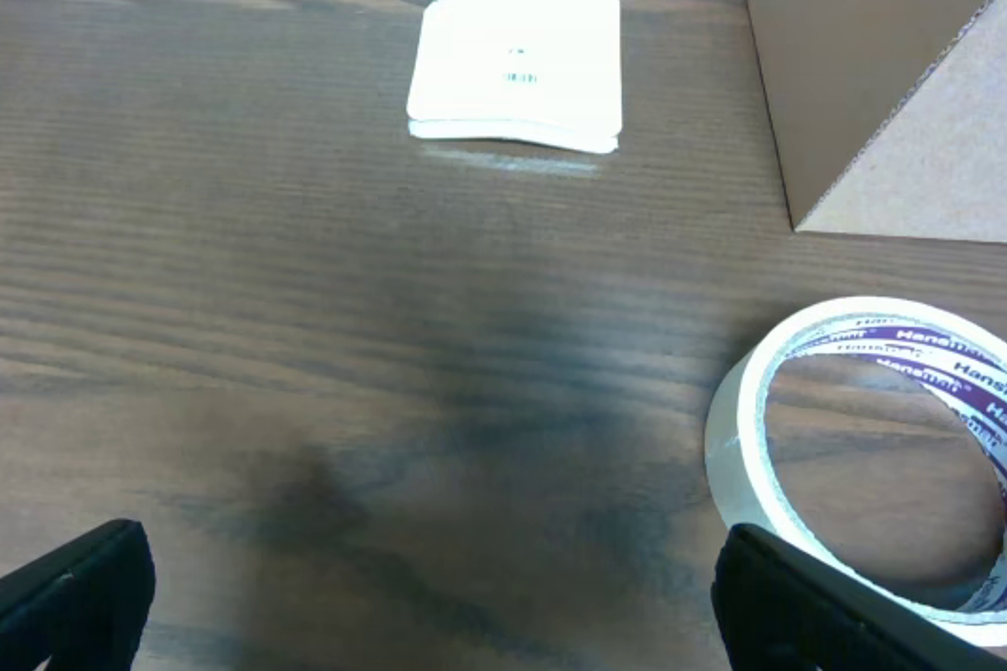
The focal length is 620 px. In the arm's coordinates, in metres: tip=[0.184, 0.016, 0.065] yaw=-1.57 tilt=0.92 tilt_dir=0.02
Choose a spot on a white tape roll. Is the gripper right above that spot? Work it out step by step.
White tape roll: at (890, 331)
Where the gripper would land: (430, 595)
Error right in the picture ≈ 0.132 m
Error up in the picture ≈ 0.069 m
Picture right, in the arm's axes = (cos(yaw), sin(yaw)) = (cos(-1.57), sin(-1.57)) = (0.001, -1.000)
Picture up, in the arm's axes = (-sin(yaw), cos(yaw)) = (1.000, 0.001)
Move = error right × picture right + error up × picture up = 0.132 × (0.001, -1.000) + 0.069 × (1.000, 0.001) = (0.069, -0.132) m
Target = tip + move = (0.184, 0.016) + (0.069, -0.132) = (0.253, -0.116) m
Length of the move = √(0.069² + (-0.132)²) = 0.149 m
Lined up (within 0.02 m)? 0.149 ≥ 0.02, so no
